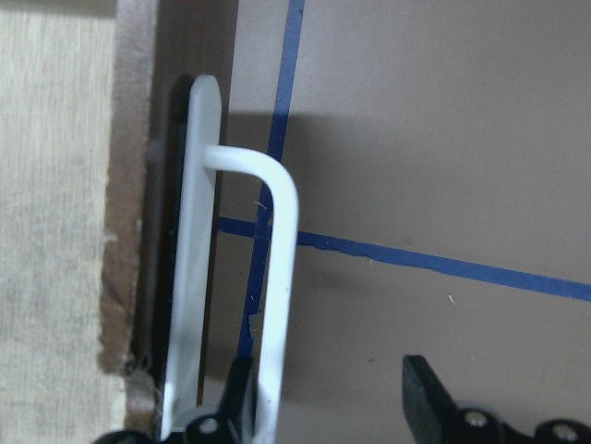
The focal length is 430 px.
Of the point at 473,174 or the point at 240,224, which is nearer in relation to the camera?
the point at 473,174

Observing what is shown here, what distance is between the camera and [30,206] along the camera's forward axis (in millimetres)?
176

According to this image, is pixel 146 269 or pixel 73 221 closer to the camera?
pixel 146 269

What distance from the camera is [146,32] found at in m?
0.105

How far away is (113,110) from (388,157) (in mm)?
185

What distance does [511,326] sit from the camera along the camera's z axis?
25.4 centimetres

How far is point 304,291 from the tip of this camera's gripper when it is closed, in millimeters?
116

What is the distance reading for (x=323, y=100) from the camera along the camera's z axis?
26.7 cm

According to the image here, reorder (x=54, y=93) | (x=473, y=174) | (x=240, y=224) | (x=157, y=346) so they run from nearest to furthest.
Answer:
(x=157, y=346) < (x=54, y=93) < (x=473, y=174) < (x=240, y=224)

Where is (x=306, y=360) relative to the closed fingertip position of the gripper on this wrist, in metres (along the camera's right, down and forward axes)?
(-0.007, 0.031, 0.116)

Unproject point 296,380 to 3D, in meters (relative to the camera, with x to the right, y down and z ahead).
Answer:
(-0.003, 0.105, 0.277)

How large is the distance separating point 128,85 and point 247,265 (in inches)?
7.31

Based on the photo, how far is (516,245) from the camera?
0.825 feet

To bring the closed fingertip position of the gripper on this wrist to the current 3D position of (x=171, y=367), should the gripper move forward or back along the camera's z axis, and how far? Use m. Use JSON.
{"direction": "back", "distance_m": 0.027}

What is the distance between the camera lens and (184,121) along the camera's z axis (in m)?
0.129

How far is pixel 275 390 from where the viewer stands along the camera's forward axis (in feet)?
0.454

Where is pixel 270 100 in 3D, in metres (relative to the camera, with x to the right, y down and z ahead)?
(-0.020, -0.076, 0.273)

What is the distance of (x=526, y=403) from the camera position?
0.833ft

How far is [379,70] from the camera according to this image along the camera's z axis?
260mm

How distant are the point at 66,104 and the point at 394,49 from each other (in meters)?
0.183

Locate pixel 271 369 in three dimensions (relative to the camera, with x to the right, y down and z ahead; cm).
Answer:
(-1.0, 4.8, 13.8)

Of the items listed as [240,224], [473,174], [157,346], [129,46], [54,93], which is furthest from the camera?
[240,224]

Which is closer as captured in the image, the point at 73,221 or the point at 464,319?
the point at 73,221

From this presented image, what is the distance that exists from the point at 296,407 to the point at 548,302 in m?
0.168

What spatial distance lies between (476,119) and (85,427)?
0.834 feet

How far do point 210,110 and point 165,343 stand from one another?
0.074m

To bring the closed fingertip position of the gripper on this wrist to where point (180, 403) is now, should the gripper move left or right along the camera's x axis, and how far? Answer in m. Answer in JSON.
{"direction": "left", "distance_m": 0.050}
